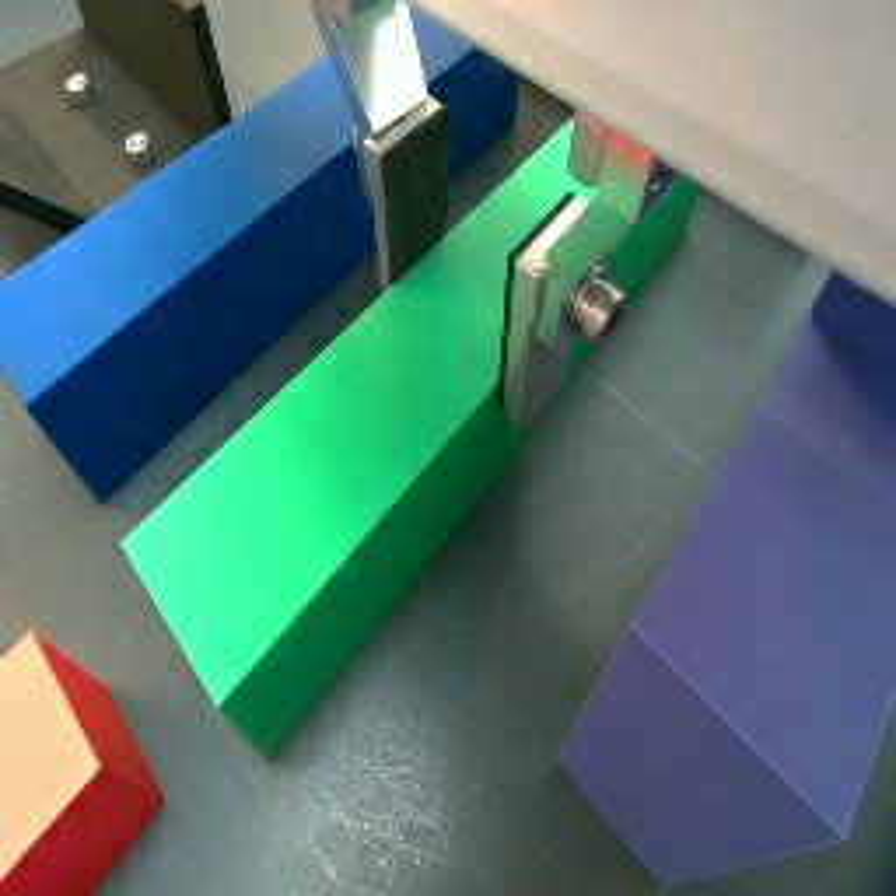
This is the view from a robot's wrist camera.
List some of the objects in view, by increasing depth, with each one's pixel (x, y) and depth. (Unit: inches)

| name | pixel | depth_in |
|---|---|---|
| purple block | [740, 719] | 2.8 |
| red block | [78, 789] | 4.0 |
| blue rectangular block | [138, 320] | 5.7 |
| black metal bracket | [68, 106] | 9.4 |

